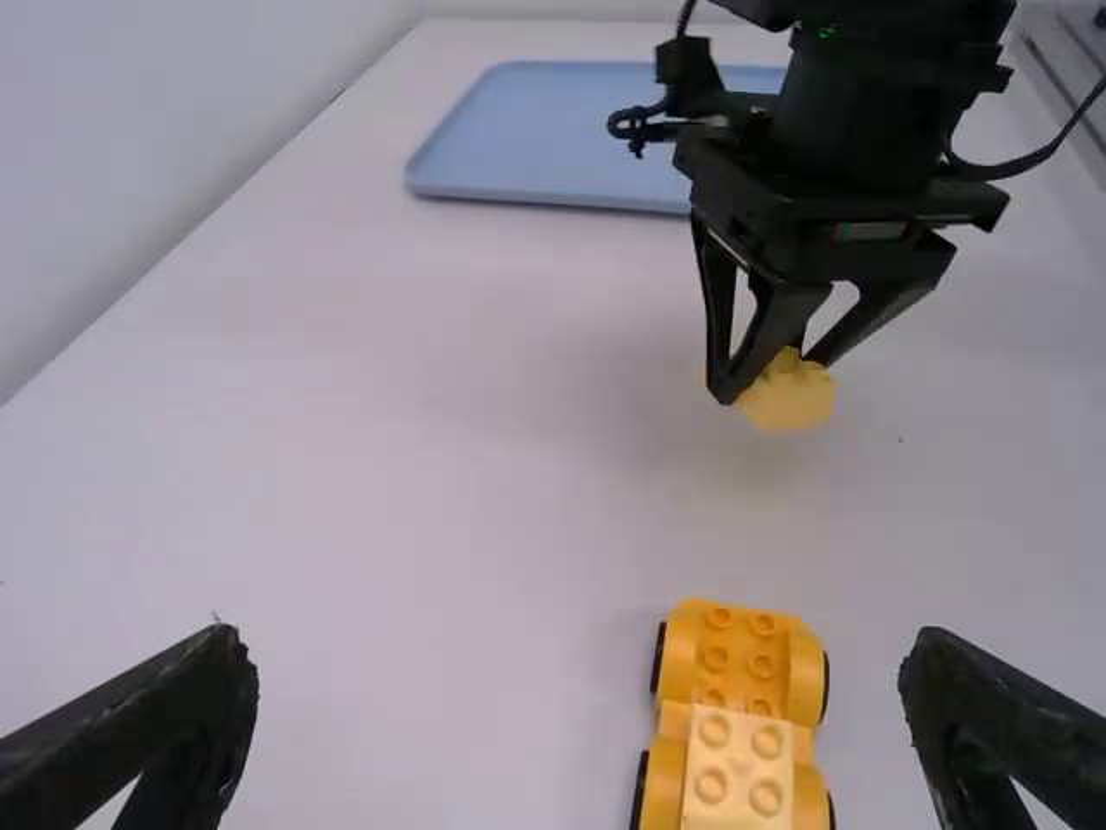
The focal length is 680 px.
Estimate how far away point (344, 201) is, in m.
0.527
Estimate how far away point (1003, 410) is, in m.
0.348
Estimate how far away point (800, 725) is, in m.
0.227
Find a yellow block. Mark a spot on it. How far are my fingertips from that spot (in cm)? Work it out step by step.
Where the fingertips would meet: at (571, 666), depth ≈ 9.5 cm
Yellow block: at (788, 398), depth ≈ 27.5 cm
Ahead = object depth - fingertip depth = 27.5 - 9.5 = 18.0 cm
Right of the fingertips ≈ 9.0 cm
Down from the fingertips ≈ -4.4 cm
Straight-line distance = sqrt(ahead^2 + right^2 + down^2) = sqrt(18.0^2 + 9.0^2 + (-4.4)^2) = 20.6 cm
